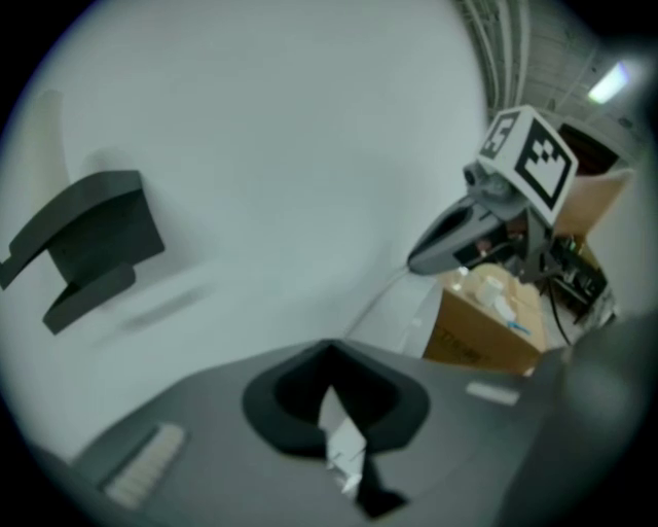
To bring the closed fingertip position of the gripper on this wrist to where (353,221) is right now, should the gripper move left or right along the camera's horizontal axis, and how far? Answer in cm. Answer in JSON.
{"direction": "right", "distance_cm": 3.8}

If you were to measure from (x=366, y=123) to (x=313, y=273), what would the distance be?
32.3 centimetres

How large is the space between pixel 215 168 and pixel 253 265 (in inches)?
5.71

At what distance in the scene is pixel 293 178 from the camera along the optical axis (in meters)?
0.209

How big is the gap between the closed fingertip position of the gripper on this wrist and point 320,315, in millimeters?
318

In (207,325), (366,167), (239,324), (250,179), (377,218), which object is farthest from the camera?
(377,218)

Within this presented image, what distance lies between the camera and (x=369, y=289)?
557mm

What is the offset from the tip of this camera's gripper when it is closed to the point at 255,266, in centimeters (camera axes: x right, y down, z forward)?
(-13.0, -5.1, 12.0)

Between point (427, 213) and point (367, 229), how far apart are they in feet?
1.543

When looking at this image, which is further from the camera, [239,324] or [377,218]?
[377,218]

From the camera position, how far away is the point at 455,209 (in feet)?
0.466

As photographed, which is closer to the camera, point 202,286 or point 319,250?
point 202,286

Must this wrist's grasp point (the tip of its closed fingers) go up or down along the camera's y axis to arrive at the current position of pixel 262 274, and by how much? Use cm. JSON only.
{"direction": "up", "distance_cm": 3.7}

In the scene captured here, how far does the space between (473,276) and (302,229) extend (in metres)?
0.926

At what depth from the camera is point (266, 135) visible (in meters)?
0.155

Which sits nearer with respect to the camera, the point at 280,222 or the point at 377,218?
the point at 280,222

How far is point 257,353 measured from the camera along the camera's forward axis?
1.026 feet

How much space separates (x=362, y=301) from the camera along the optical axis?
0.560 metres

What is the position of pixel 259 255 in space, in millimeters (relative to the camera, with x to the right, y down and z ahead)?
(-114, -13, 228)

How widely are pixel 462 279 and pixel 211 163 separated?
3.192ft

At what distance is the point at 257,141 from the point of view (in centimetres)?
15.3

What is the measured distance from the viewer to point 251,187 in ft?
0.583

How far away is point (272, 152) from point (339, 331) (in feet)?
1.850

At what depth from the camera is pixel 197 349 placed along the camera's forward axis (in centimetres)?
20.7

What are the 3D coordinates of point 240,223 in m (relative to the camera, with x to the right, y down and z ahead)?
(-0.125, -0.055, 0.189)

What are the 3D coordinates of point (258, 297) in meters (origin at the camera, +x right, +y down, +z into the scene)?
(-0.132, 0.060, 0.258)

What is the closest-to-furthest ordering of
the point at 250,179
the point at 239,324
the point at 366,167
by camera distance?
the point at 250,179
the point at 239,324
the point at 366,167
